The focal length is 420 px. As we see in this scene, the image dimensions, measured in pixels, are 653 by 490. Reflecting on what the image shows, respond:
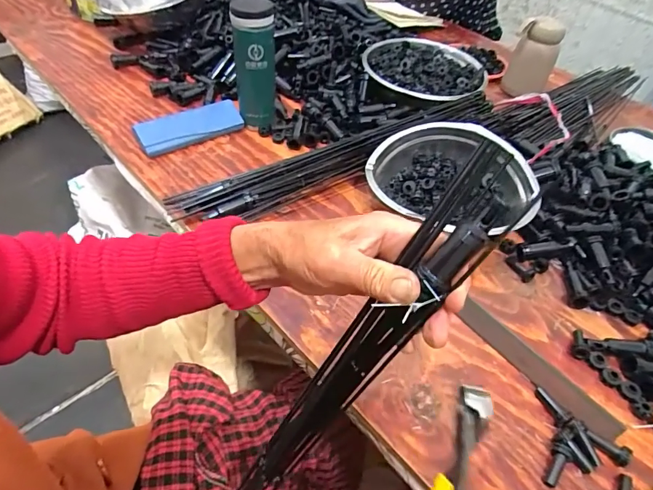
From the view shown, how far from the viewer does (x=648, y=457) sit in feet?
1.281

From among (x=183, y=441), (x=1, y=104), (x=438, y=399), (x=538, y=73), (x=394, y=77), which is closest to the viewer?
(x=438, y=399)

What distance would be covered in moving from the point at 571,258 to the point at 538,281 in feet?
0.207

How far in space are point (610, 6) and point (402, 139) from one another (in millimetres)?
1415

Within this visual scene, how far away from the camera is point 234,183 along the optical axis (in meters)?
0.577

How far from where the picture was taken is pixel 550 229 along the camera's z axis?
0.563 meters

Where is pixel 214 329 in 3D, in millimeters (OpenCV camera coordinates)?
(-199, 149, 741)

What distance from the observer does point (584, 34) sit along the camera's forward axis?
157.2 centimetres

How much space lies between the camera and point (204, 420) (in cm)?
49.6

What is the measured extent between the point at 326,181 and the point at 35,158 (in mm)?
1915

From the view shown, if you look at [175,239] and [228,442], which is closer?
[175,239]

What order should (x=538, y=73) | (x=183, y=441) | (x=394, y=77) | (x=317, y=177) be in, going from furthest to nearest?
(x=538, y=73) > (x=394, y=77) > (x=317, y=177) > (x=183, y=441)

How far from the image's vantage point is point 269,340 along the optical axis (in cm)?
84.9

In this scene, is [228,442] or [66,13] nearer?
[228,442]

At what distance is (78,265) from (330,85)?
570 mm

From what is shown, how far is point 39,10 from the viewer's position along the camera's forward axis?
1.002 meters

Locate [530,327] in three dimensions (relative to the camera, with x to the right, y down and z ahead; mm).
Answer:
(235, 95, 483)

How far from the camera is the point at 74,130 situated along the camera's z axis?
2.038 meters

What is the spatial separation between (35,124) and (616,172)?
2464 millimetres

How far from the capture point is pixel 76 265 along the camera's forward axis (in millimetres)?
323

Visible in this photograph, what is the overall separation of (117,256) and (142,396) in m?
0.751

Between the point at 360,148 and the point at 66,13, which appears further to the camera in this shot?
the point at 66,13

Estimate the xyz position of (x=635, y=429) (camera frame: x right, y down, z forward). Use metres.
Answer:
(0.302, 0.180, 0.409)
